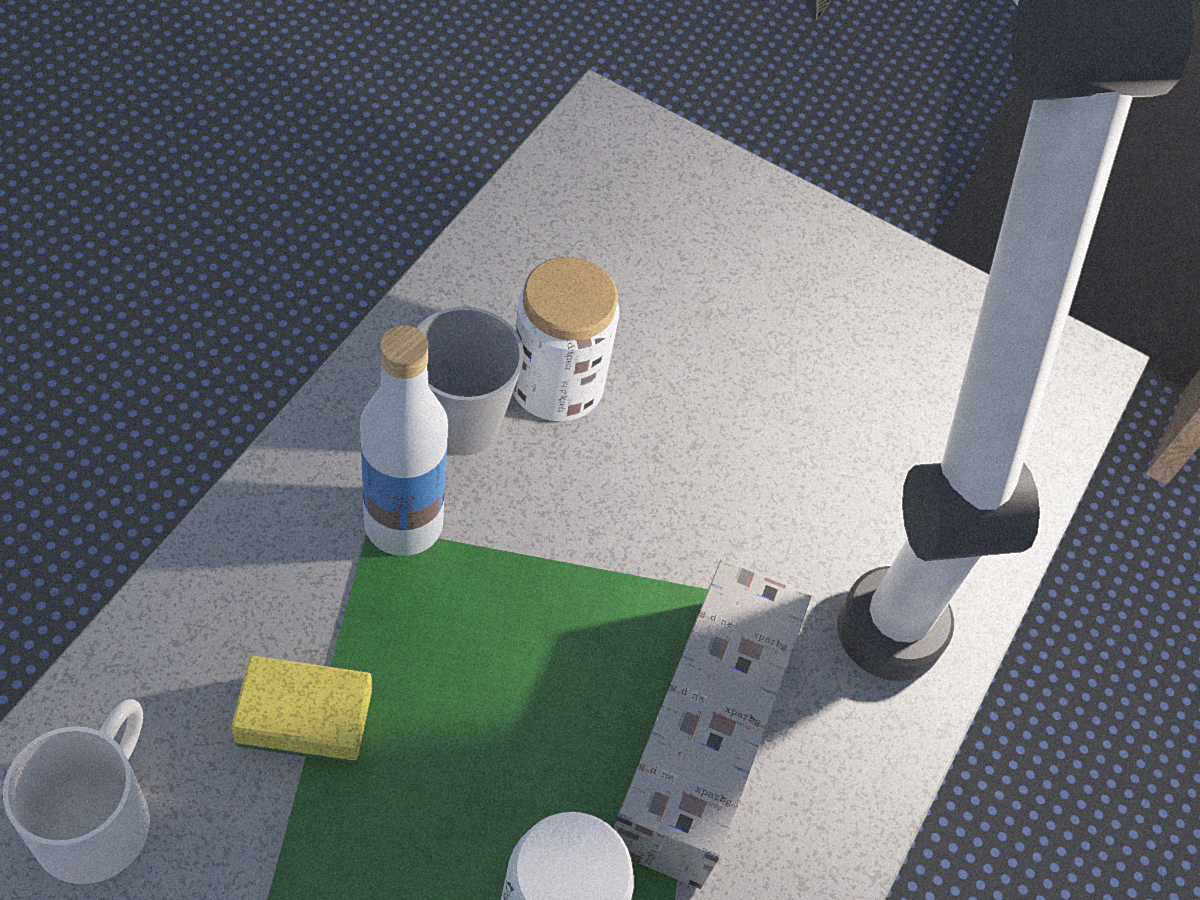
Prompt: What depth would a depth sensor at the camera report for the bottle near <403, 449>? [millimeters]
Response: 1009 mm

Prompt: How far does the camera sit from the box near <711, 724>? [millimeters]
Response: 1009 mm

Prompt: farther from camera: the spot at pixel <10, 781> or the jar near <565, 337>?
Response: the jar near <565, 337>

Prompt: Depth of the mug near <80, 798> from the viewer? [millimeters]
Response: 1006 mm

